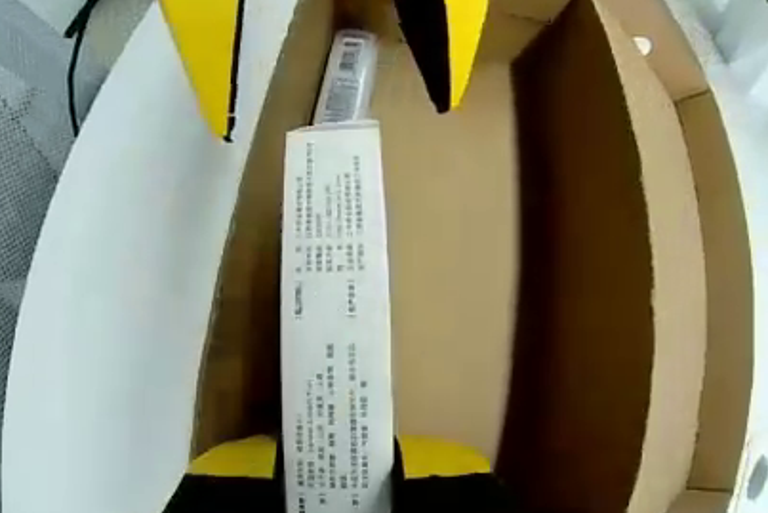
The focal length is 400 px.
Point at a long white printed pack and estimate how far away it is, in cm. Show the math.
Location: (336, 325)
Edges: (283, 339), (390, 337)
Size in pixels = √((390 − 283)² + (339 − 337)²) = 107 px
Physical size ≈ 2.6 cm
Distance from the camera = focal length × physical size / size in pixels = 400 × 2.6 / 107 = 9.7 cm
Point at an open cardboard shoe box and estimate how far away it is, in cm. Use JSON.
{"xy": [624, 267], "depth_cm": 13.5}
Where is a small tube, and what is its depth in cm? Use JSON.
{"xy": [347, 77], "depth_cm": 20.9}
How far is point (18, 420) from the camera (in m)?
0.191
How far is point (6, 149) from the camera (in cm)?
20.3
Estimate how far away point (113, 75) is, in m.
0.259
